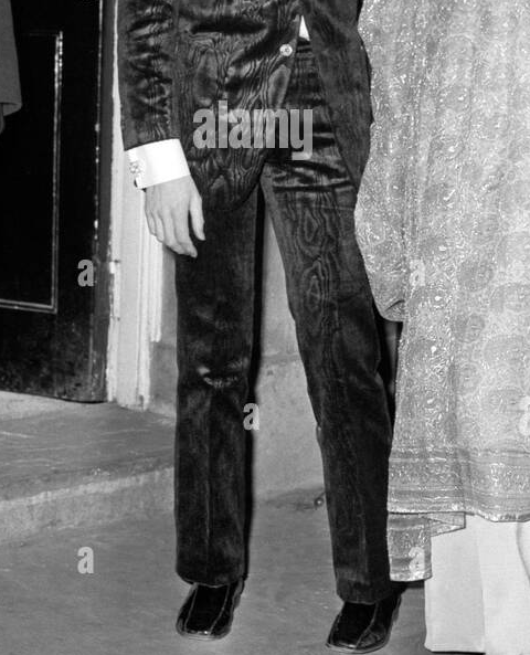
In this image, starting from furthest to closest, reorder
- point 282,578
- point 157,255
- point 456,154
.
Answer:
point 157,255, point 282,578, point 456,154

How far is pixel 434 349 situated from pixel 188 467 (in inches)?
26.1

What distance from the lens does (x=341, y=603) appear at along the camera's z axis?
14.4 feet

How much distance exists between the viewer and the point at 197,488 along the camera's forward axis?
4.08 meters

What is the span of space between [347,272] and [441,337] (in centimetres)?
34

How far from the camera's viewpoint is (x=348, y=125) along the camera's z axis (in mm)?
3908

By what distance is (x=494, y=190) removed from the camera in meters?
3.64

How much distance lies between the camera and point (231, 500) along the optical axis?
4104 mm

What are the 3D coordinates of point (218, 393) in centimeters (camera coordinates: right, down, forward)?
(-10, 14, 405)

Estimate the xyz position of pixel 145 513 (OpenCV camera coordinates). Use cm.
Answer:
(-32, 50, 504)

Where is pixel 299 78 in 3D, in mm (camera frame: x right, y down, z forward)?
(74, -525, 3899)

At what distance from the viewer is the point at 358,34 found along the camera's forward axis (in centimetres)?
390

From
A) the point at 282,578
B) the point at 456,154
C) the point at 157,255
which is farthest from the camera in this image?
the point at 157,255

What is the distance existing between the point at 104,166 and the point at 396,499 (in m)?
2.01

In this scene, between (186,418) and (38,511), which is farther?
(38,511)

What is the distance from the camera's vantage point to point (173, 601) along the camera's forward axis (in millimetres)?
4342

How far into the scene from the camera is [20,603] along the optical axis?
4277 mm

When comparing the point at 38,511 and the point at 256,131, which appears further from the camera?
the point at 38,511

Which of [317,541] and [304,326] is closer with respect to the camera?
[304,326]

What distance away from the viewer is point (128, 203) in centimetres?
551

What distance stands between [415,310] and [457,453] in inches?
11.7

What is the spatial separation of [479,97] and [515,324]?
0.45m

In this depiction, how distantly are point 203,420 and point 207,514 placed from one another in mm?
209
